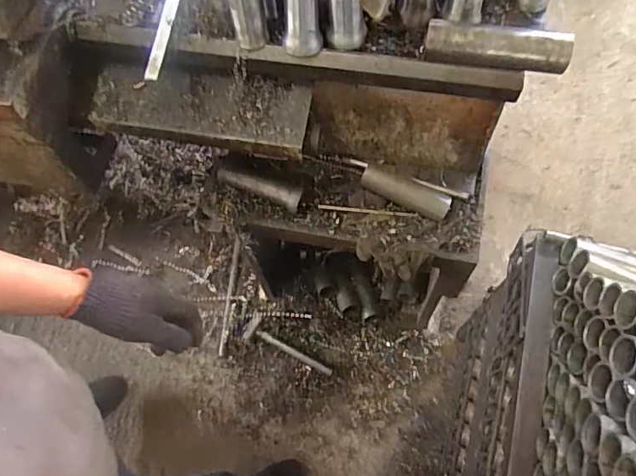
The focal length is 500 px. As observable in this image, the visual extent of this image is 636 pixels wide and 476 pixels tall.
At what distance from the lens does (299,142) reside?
2.510 feet

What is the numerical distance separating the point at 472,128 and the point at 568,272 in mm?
272

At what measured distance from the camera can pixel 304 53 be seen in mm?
694

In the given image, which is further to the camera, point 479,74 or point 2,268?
point 479,74

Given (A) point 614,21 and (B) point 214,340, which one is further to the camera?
(A) point 614,21

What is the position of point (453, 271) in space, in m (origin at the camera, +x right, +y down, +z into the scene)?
(0.262, 0.065, 0.975)

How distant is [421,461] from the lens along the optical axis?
1249 millimetres

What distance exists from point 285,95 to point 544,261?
1.589 ft

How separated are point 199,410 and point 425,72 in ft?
3.461

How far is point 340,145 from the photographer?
0.957 meters

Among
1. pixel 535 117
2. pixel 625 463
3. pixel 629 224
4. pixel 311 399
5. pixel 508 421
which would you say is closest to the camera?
pixel 625 463

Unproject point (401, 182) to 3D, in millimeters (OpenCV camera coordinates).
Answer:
(153, -102, 922)

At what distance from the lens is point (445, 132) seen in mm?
853

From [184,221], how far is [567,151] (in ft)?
4.001

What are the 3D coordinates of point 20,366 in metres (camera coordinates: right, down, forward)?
(-0.217, 0.094, 0.367)

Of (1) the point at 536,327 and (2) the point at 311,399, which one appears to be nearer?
(1) the point at 536,327

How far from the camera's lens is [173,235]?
1.555 m

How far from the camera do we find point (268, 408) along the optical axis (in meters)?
1.344

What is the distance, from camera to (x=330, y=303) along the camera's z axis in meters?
1.368

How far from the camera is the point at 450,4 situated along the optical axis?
0.691m

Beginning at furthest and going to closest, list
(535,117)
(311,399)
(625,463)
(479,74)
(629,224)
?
(535,117) → (629,224) → (311,399) → (479,74) → (625,463)

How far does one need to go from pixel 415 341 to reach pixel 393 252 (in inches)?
21.12

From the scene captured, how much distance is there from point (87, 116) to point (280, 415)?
90.0 cm
